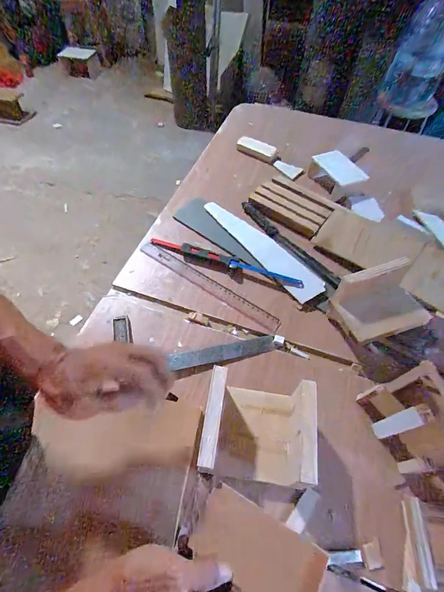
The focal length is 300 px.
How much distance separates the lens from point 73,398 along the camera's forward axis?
0.29 m

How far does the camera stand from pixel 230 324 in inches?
20.32

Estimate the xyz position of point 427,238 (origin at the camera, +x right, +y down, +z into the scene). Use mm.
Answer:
(402, -113, 589)

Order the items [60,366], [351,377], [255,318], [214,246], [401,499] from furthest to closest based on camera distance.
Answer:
[214,246]
[255,318]
[351,377]
[401,499]
[60,366]

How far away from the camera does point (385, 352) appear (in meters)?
0.48

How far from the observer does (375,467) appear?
0.40 meters

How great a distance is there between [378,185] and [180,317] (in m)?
0.52

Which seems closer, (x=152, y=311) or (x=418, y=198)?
(x=152, y=311)

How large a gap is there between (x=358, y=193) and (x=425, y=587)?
66.5cm

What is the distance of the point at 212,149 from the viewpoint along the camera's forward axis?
2.579ft

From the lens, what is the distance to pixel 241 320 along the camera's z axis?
52.1 centimetres

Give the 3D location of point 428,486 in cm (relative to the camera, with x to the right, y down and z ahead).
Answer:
(25.9, 23.9, 37.9)

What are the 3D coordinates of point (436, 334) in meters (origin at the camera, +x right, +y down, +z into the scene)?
(0.358, 0.064, 0.505)

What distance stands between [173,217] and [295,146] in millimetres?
395

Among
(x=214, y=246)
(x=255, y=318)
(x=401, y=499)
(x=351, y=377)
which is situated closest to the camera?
(x=401, y=499)

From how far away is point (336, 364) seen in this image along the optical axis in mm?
479

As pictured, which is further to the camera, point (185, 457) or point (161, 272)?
point (161, 272)

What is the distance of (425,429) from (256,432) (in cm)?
22.0

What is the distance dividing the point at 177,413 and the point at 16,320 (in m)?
0.23

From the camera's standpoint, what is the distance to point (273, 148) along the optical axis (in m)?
0.78

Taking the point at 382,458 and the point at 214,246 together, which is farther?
the point at 214,246

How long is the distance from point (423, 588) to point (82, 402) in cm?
41.9

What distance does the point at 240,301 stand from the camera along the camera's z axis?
1.769 ft
